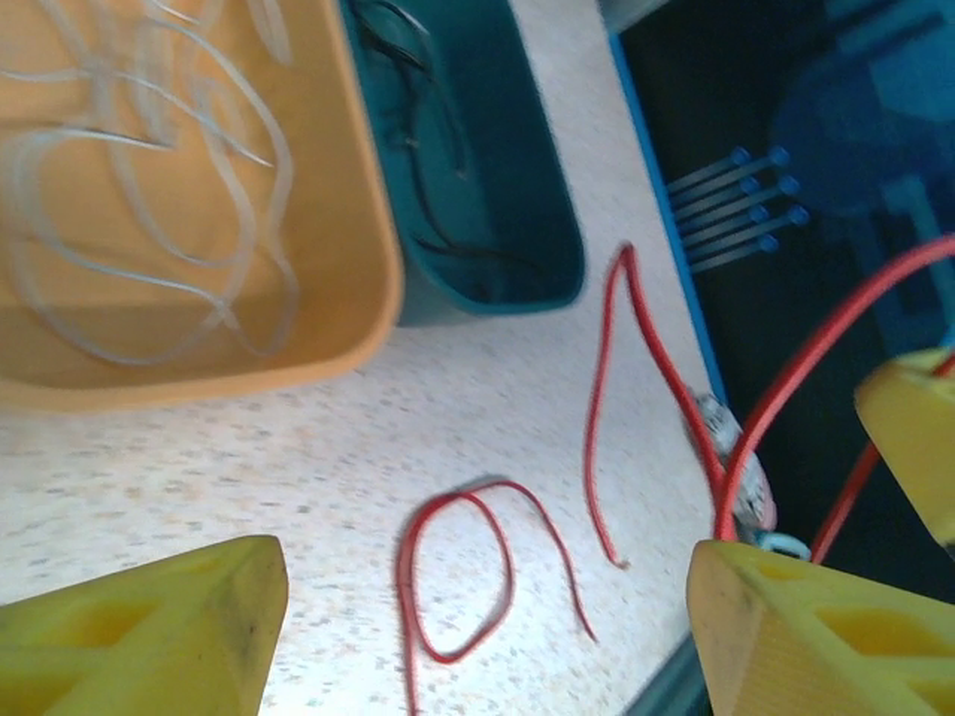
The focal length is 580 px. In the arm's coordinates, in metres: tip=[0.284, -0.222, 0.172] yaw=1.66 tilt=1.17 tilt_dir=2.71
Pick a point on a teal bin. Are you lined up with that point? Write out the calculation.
Teal bin: at (485, 223)
Going straight down, the gripper lands at: (120, 598)
Error right in the image ≈ 0.162 m
Error up in the image ≈ 0.244 m
Image right, in the arm's axes = (cos(yaw), sin(yaw)) = (cos(1.66), sin(1.66)) = (-0.089, 0.996)
Image up, in the arm's axes = (-sin(yaw), cos(yaw)) = (-0.996, -0.089)
Move = error right × image right + error up × image up = 0.162 × (-0.089, 0.996) + 0.244 × (-0.996, -0.089) = (-0.257, 0.140) m
Goal = tip + move = (0.284, -0.222) + (-0.257, 0.140) = (0.027, -0.082) m
Length of the move = √((-0.257)² + 0.140²) = 0.293 m
Lined up (within 0.02 m)? 0.293 ≥ 0.02, so no
